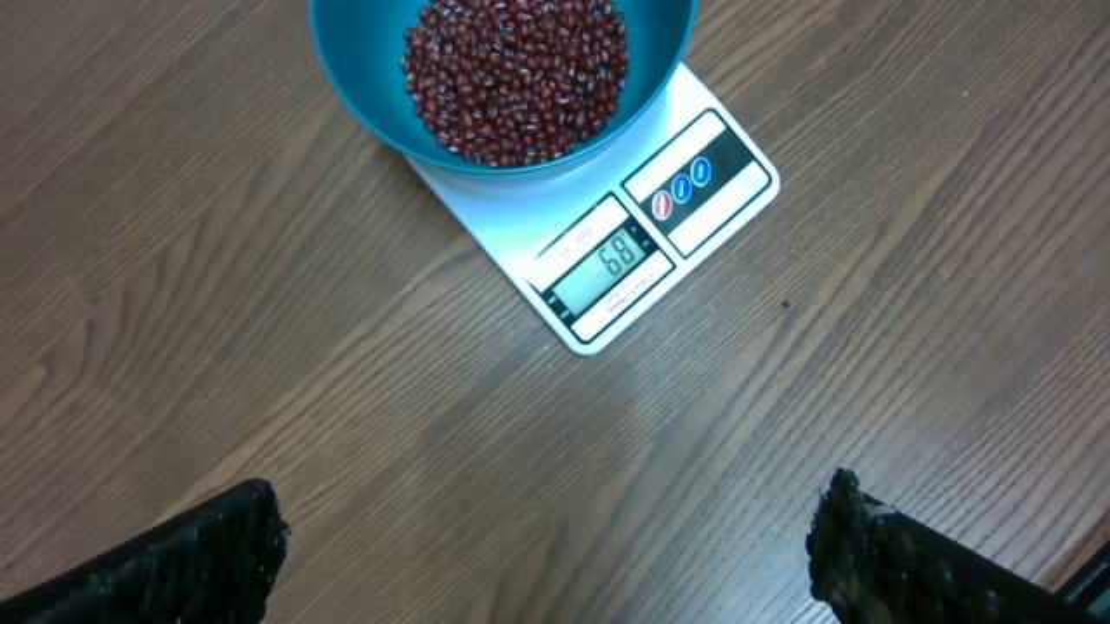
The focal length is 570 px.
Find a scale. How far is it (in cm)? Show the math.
Position in the image: (595, 227)
Edge pixels: (498, 263), (705, 86)
Size in pixels = sqrt((705 - 498)^2 + (263 - 86)^2) = 272 px
Actual size ≈ 15.2 cm
Depth = focal length * actual size / size in pixels = 570 * 15.2 / 272 = 31.9 cm
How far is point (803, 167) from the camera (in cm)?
32.9
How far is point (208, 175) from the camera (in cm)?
34.8
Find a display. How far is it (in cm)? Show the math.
Position in the image: (614, 259)
Edge pixels: (564, 302), (635, 241)
Size in pixels = sqrt((635 - 564)^2 + (302 - 241)^2) = 94 px
Actual size ≈ 5.2 cm
Depth = focal length * actual size / size in pixels = 570 * 5.2 / 94 = 31.5 cm
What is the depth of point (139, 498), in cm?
33.3
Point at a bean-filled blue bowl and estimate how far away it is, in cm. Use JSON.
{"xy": [359, 26], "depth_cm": 27.1}
